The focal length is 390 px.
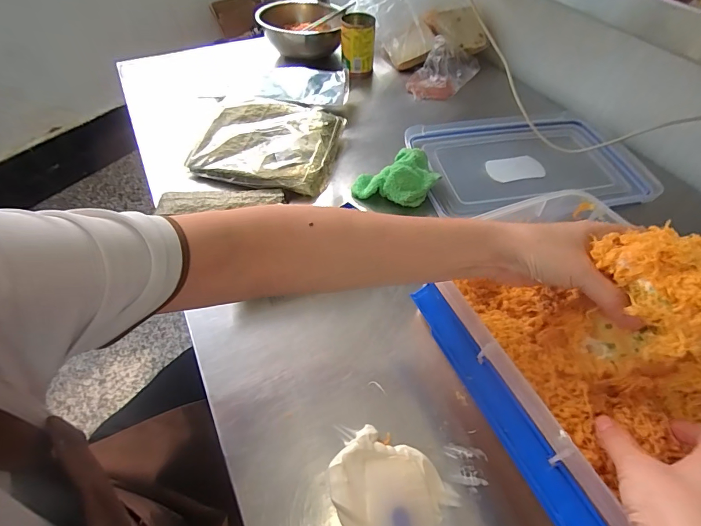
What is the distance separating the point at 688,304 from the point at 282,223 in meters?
0.289

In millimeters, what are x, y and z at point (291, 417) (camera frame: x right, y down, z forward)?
(-60, 159, 395)

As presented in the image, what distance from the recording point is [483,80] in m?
0.855

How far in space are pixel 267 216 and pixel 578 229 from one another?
25.4 centimetres

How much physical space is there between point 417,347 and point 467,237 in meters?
0.182

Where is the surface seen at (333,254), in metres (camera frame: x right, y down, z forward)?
(-0.014, -0.007, 0.317)

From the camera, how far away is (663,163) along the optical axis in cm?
70.4

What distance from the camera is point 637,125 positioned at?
2.387 ft

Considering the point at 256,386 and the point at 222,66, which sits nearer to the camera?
the point at 256,386

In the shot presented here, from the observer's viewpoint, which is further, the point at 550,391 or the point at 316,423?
the point at 316,423

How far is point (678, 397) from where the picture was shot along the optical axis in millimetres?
341

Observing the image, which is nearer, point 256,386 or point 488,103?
point 256,386

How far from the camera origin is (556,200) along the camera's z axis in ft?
1.503

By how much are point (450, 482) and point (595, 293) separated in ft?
0.707

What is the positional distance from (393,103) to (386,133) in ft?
0.645

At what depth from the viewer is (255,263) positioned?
30.4 cm

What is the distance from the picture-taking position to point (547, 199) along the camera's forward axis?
0.459 meters

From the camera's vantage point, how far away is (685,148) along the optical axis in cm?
66.5

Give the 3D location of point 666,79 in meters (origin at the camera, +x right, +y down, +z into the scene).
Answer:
(0.548, -0.319, 0.669)

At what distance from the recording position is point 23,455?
23.2 centimetres

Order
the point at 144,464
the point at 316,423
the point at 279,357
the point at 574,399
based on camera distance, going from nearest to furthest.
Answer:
the point at 574,399 → the point at 316,423 → the point at 279,357 → the point at 144,464

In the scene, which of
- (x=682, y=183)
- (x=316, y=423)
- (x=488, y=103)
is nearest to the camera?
(x=316, y=423)

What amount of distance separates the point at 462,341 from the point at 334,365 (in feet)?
0.485
